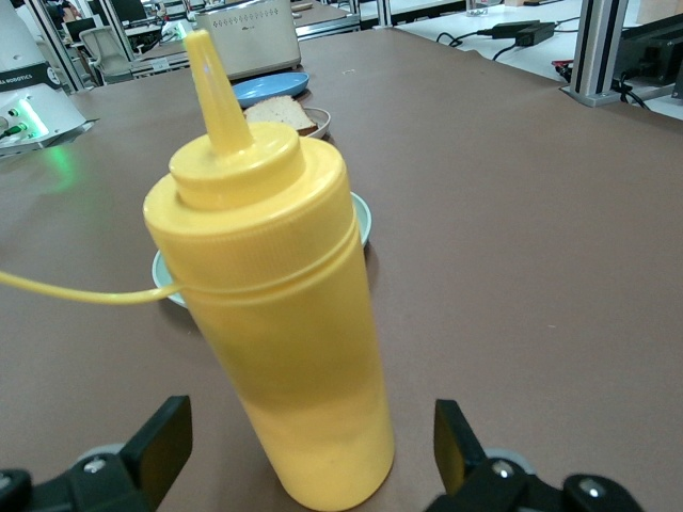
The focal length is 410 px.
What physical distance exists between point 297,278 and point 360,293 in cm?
2.9

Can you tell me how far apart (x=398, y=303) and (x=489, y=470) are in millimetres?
206

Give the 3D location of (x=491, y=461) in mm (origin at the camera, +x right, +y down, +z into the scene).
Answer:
(39, 53, 108)

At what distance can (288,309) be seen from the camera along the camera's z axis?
0.381 ft

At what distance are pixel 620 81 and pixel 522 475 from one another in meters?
0.687

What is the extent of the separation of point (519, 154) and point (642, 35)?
363 millimetres

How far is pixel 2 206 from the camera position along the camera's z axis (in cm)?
63.1

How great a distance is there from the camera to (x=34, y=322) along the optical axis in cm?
36.6

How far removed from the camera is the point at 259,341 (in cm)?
12.3

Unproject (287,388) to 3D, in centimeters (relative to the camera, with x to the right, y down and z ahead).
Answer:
(-1.9, 4.4, 13.8)

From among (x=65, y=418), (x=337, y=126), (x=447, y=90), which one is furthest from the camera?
(x=447, y=90)

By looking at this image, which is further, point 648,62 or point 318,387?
point 648,62

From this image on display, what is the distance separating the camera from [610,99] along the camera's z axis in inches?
22.28

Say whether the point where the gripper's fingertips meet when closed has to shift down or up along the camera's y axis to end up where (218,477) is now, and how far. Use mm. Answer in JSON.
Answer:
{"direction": "down", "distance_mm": 58}

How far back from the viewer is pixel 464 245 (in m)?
0.353

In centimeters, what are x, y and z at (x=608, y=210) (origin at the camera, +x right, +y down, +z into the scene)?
(23.3, -4.2, 36.0)

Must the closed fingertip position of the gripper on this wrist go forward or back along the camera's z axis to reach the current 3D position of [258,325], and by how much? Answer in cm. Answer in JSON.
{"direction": "back", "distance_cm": 4.5}

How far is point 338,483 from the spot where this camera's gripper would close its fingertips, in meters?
0.042

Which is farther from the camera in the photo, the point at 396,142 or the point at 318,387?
the point at 396,142

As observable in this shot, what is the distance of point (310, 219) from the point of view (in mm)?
105

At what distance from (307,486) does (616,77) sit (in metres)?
0.730

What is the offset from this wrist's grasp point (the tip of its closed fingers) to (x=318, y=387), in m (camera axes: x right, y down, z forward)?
(0.002, -0.016, -0.024)

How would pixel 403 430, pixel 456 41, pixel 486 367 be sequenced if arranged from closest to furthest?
pixel 403 430, pixel 486 367, pixel 456 41

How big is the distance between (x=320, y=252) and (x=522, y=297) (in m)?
0.227

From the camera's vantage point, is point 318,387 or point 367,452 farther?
point 367,452

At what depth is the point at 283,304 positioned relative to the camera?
115 millimetres

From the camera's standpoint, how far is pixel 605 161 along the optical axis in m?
0.434
